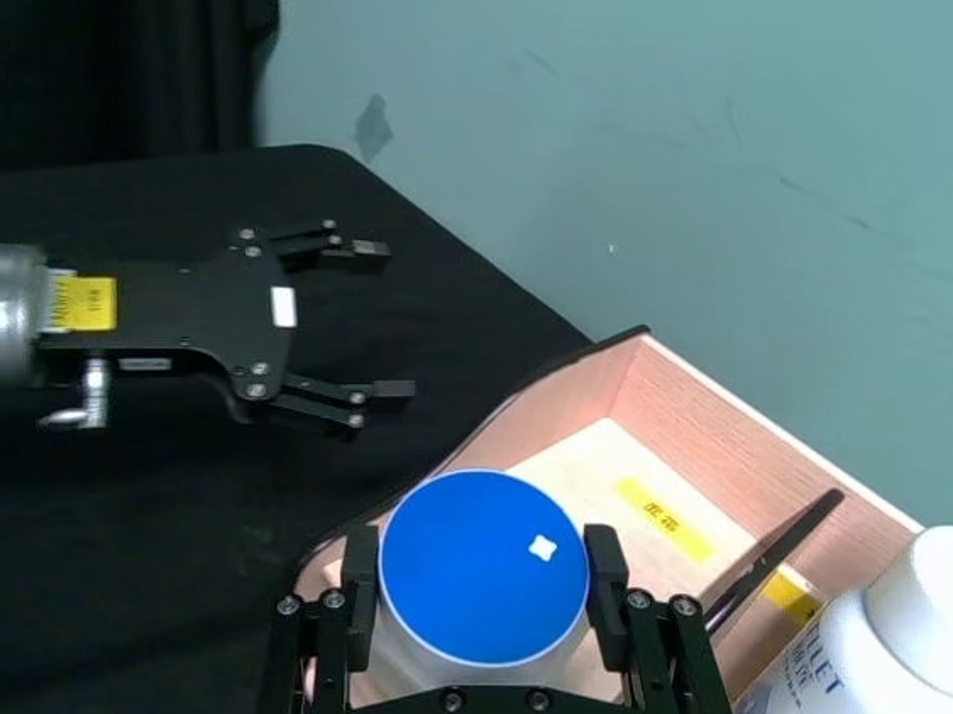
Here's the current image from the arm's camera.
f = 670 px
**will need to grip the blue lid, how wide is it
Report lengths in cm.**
4.6cm

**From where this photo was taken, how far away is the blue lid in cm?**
14.9cm

